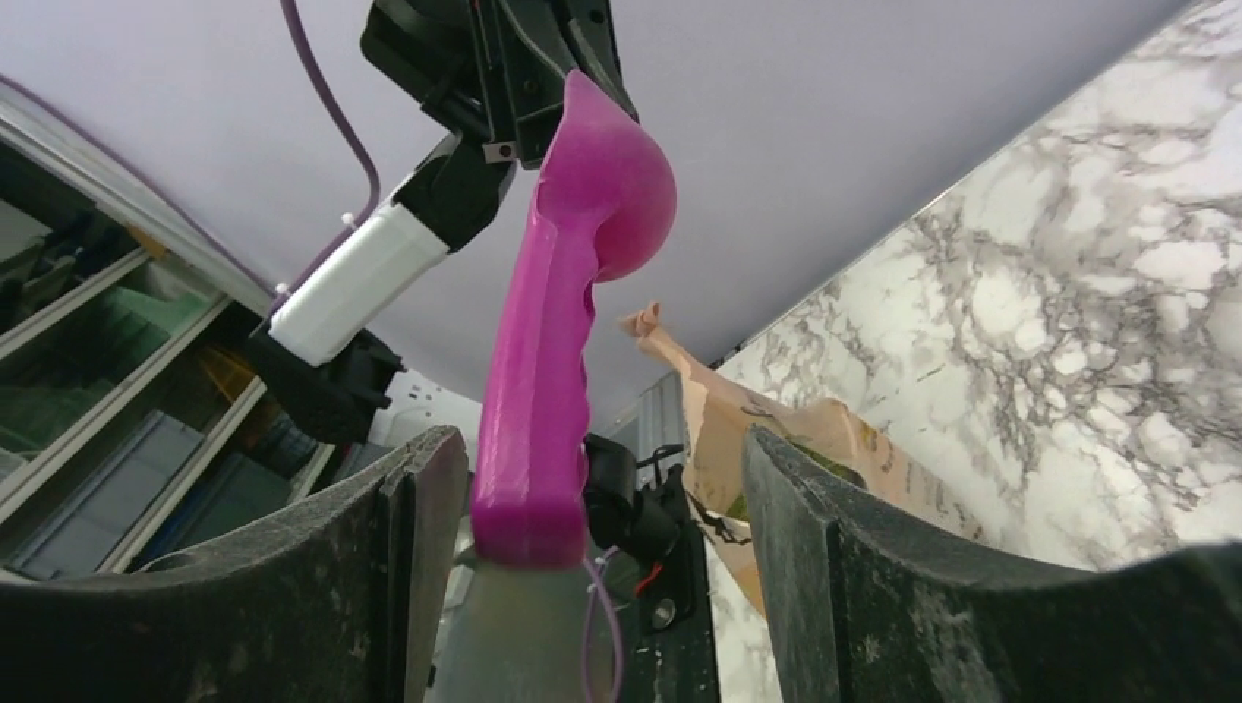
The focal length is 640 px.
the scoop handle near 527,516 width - 0.8 inches.
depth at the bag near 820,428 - 12.8 inches.
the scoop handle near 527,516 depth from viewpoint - 4.4 inches.
